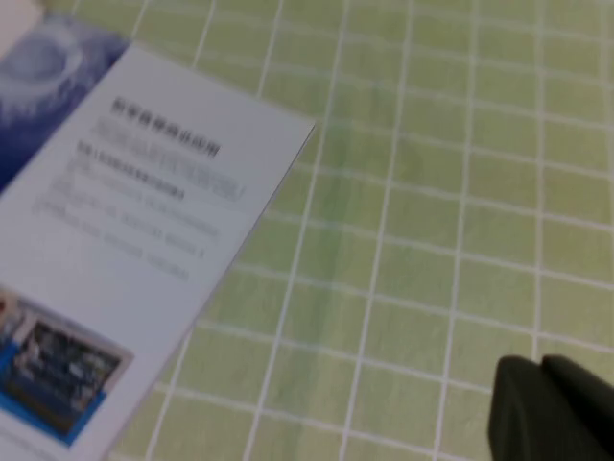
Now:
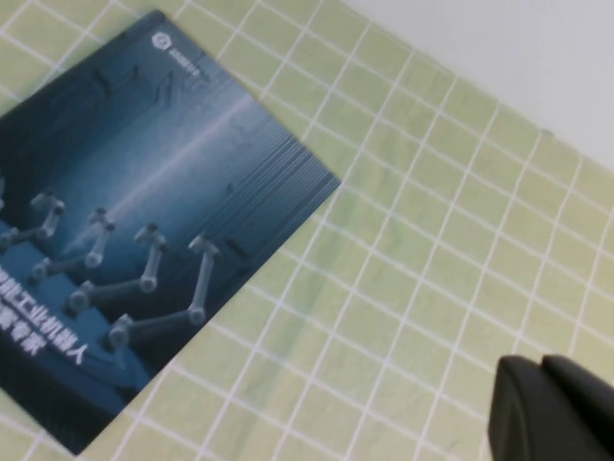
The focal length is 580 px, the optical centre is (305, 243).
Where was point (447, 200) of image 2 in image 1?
[461, 98]
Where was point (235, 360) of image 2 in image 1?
[254, 362]
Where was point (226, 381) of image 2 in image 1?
[250, 392]
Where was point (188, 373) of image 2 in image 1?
[197, 393]
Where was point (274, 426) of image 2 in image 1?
[328, 430]
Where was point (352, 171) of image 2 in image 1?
[333, 104]
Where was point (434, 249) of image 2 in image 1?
[461, 158]
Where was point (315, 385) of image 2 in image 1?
[367, 366]
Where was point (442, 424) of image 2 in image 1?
hidden
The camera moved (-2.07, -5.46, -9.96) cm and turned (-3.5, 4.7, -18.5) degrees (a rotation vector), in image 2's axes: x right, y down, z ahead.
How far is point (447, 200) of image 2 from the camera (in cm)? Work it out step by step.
Same point in image 1: (461, 98)
Lens distortion: small
With the camera's turn undone = (461, 98) rotated by (3.5, -4.7, 18.5) degrees = (457, 113)
Parallax in y = 113 - 200 = -87 px
Pixels from centre = 113 - 243 = -130 px
Depth = (focal length × move down - pixels from centre × move ahead) / parallax = (580 × (-5.46) - (-130) × (-9.96)) / (-87) = (-3166.8 - 1294.8) / (-87) = -4461.6 / (-87) = 51.3 cm
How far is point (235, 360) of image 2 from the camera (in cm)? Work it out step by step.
Same point in image 1: (254, 362)
Lens distortion: small
With the camera's turn undone = (254, 362) rotated by (3.5, -4.7, 18.5) degrees = (177, 297)
Parallax in y = 297 - 360 = -63 px
Pixels from centre = 297 - 243 = 54 px
Depth = (focal length × move down - pixels from centre × move ahead) / parallax = (580 × (-5.46) - 54 × (-9.96)) / (-63) = (-3166.8 - (-537.84)) / (-63) = -2628.96 / (-63) = 41.7 cm
